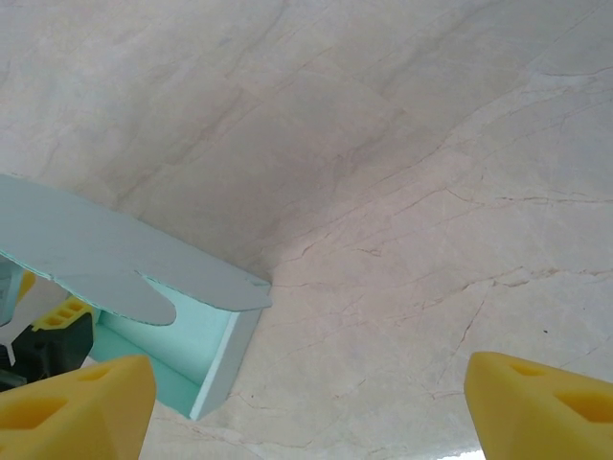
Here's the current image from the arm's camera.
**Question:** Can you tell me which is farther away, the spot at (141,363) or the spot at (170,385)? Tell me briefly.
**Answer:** Probably the spot at (170,385).

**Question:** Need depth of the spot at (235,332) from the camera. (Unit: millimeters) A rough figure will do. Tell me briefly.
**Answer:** 266 mm from the camera.

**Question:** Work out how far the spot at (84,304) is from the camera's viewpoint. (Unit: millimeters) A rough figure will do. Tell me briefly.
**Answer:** Approximately 284 mm.

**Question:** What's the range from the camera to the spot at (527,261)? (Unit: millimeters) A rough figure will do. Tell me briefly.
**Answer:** That's 236 mm.

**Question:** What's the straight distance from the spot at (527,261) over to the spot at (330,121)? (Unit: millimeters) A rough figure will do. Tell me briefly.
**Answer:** Estimated: 169 mm.

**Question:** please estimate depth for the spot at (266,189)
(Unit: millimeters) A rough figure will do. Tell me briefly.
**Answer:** It's about 303 mm away.

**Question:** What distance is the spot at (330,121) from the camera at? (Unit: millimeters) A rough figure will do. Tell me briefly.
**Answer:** 292 mm or so.

